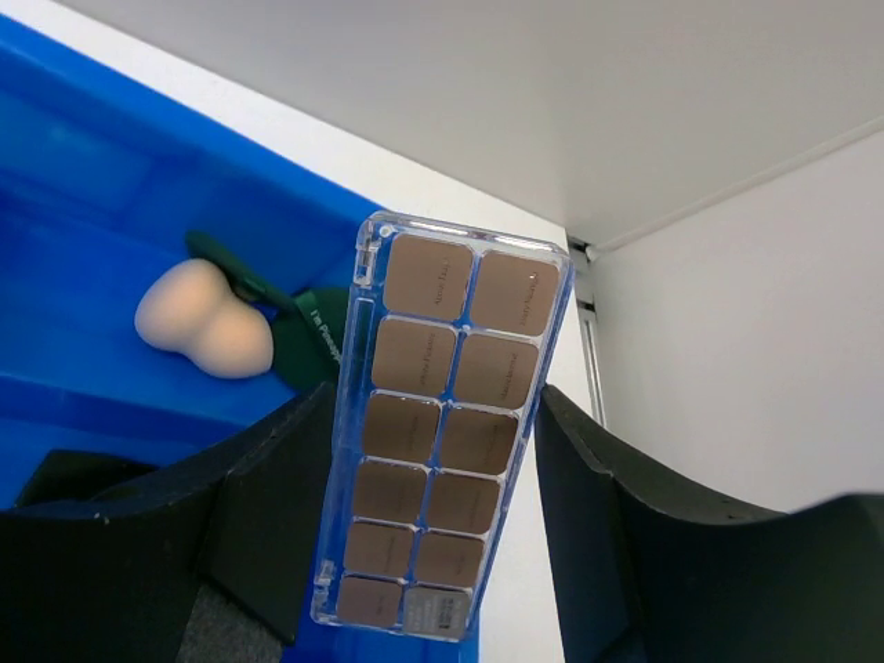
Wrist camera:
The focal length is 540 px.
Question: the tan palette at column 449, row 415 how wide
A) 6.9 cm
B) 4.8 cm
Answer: B

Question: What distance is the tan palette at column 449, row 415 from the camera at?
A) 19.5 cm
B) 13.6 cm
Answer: B

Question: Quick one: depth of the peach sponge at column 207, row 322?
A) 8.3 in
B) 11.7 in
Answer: A

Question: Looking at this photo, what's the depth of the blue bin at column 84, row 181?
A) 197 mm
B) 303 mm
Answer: A

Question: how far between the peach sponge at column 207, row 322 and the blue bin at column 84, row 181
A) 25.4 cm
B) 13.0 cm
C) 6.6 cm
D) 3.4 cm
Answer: C

